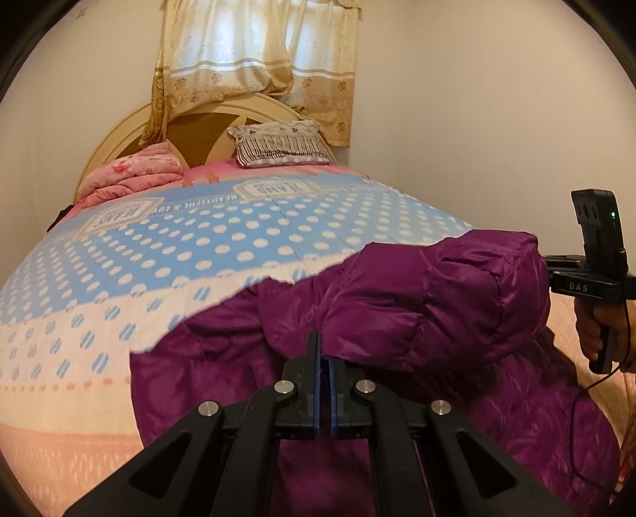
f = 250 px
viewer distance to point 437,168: 5 ft
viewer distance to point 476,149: 4 ft
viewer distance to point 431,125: 5 ft
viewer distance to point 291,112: 5 ft
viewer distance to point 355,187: 3 ft
